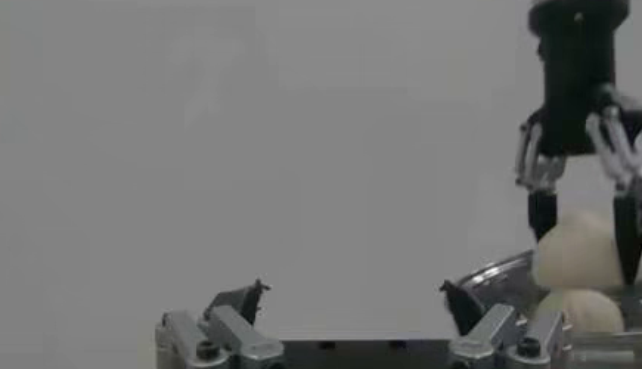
Q: From the camera, how far is the point at x=61, y=331?
(A) 651 millimetres (B) 969 millimetres
A: A
Q: From the camera, how far is the point at x=446, y=325?
(A) 692 millimetres (B) 2933 millimetres (C) 6038 millimetres (D) 1424 millimetres
A: A
Q: From the camera, how far is the point at x=498, y=155?
(A) 478 millimetres (B) 335 millimetres (C) 682 millimetres (D) 235 millimetres
A: C
Q: From the camera, how far is the point at x=278, y=276?
(A) 669 millimetres (B) 2721 millimetres (C) 1349 millimetres (D) 332 millimetres
A: A
Q: From the camera, how far is the point at x=384, y=24?
(A) 303 millimetres (B) 448 millimetres (C) 663 millimetres (D) 982 millimetres
A: C
Q: From the camera, how far is the point at x=300, y=65?
(A) 312 millimetres (B) 657 millimetres
A: B
